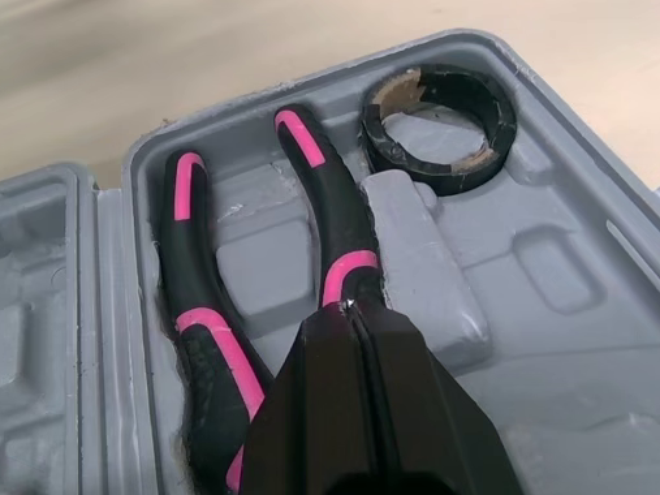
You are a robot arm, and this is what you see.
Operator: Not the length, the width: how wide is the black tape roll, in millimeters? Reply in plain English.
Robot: About 44 millimetres across.
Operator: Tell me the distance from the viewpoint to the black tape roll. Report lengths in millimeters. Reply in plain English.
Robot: Around 152 millimetres.
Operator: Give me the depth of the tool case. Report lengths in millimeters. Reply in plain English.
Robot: The tool case sits about 117 millimetres away.
